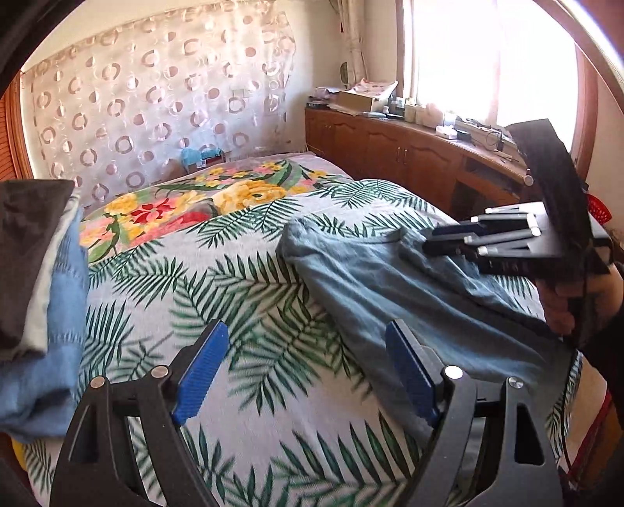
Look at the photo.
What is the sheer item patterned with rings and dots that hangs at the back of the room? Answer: A curtain
How much distance separates the camera from the spot at (303,394)? (Unit: centimeters) Round it. Answer: ~15 centimetres
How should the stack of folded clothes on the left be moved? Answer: Support it from underneath and keep it level.
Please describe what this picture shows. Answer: A bedroom is shown in which grippers are positioned over a bed with a blue-grey garment lying on it, a stack of folded clothes at the left, and a wooden cabinet beneath a bright window.
